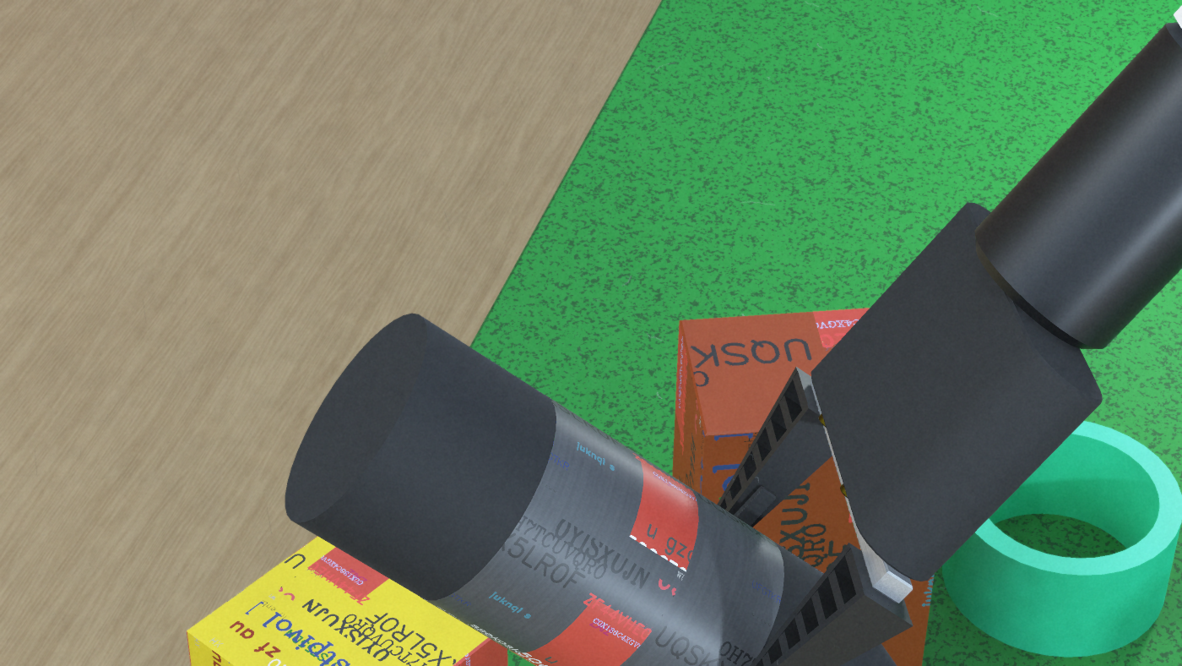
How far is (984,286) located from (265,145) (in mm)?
1982

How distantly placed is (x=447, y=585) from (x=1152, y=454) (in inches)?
21.45

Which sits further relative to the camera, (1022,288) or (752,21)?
(752,21)

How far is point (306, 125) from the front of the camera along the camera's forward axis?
260.7 centimetres

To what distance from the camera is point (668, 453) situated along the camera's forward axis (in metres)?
1.187

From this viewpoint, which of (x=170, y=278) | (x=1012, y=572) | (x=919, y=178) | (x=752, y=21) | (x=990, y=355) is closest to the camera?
(x=990, y=355)

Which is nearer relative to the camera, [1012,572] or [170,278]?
[1012,572]

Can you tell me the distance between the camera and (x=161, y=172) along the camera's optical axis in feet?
8.347

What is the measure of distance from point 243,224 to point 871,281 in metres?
1.290

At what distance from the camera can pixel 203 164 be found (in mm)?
2556

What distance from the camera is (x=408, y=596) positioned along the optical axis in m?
0.834

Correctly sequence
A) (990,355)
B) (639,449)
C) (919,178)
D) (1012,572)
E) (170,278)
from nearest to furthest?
(990,355)
(1012,572)
(639,449)
(919,178)
(170,278)

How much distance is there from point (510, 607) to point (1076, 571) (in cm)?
46.8

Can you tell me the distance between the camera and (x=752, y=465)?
2.369 ft

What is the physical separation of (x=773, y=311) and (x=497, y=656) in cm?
46.4

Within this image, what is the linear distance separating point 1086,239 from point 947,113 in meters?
0.776

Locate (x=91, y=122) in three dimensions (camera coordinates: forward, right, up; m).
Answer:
(2.606, -0.494, 0.207)

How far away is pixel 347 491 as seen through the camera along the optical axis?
24.79 inches

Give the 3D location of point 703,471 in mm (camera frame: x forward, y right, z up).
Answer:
(959, 41, -50)

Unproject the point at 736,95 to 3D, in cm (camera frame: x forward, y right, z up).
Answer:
(140.2, 7.8, 12.6)

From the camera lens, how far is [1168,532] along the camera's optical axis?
3.553 feet

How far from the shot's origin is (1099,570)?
1.065m

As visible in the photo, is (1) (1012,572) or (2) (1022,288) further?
(1) (1012,572)
